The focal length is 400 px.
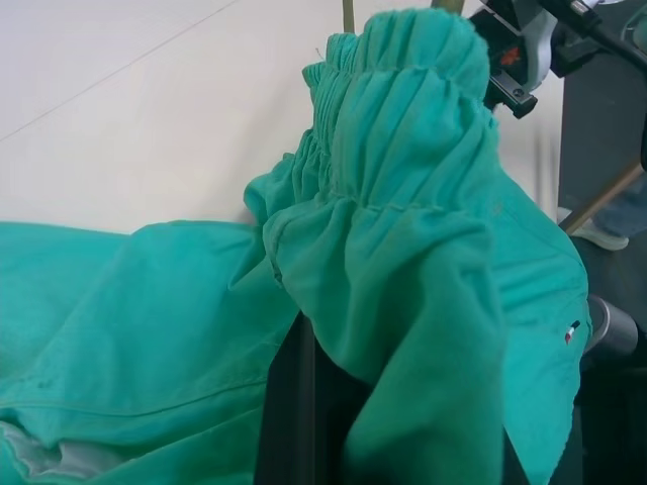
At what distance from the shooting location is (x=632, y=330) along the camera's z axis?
1.365ft

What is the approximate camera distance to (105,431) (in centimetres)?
14.2

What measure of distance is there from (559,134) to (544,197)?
10.7 centimetres

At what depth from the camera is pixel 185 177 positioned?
26.8 cm

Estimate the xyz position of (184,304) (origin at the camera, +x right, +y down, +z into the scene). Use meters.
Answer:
(-0.063, 0.027, 0.178)

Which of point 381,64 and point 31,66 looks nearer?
point 381,64

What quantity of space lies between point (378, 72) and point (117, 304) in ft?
0.500

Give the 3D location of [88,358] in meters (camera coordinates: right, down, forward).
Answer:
(-0.094, 0.045, 0.156)

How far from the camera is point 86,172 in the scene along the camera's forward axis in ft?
0.836

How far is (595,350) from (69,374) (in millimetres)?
472

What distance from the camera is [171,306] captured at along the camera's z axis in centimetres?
17.7

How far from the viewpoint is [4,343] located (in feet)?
0.535

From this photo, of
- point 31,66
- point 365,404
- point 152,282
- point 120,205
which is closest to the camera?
point 365,404

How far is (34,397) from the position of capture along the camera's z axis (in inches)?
5.73

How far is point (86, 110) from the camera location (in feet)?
0.946

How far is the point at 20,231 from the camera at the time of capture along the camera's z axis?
0.694 feet

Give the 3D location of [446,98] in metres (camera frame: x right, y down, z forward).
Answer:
(0.021, -0.025, 0.068)

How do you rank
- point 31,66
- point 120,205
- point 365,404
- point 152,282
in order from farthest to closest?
point 31,66, point 120,205, point 152,282, point 365,404

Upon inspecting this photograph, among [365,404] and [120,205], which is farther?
[120,205]

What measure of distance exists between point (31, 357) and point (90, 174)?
0.440ft

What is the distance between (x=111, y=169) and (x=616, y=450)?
47.1 cm

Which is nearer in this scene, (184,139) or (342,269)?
(342,269)

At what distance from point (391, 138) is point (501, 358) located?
0.039 metres
